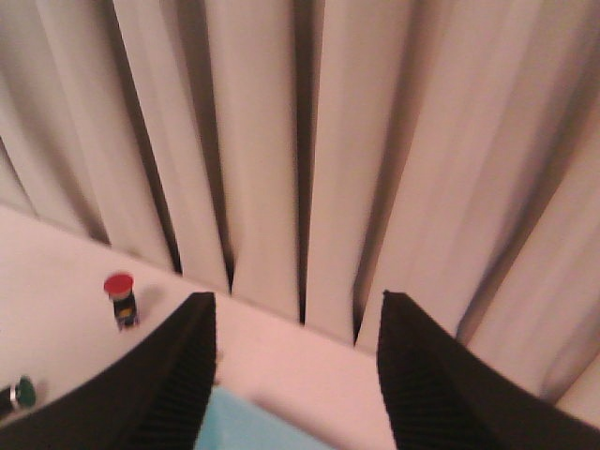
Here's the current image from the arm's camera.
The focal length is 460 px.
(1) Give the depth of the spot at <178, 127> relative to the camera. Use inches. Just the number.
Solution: 20.2
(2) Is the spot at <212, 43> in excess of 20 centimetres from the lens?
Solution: yes
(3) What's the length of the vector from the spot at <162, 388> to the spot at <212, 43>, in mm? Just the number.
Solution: 423
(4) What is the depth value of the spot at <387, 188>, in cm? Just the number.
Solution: 48.7
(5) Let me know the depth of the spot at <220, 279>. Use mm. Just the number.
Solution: 696
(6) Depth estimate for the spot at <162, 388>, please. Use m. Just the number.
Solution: 0.073
